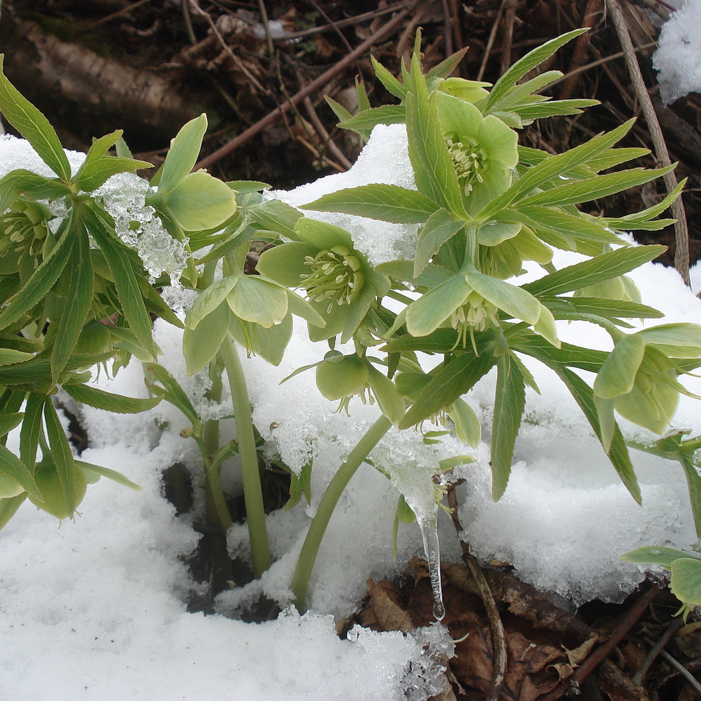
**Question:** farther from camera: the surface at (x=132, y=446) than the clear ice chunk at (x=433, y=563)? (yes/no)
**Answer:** yes

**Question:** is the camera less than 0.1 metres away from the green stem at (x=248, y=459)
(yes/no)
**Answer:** no

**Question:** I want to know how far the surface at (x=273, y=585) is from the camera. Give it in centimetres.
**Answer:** about 31.6 centimetres

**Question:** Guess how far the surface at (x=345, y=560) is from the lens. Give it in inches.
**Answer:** about 12.7 inches

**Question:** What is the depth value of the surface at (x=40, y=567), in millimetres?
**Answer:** about 326 millimetres

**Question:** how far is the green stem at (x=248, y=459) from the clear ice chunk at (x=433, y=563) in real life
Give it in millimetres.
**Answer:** about 77 millimetres

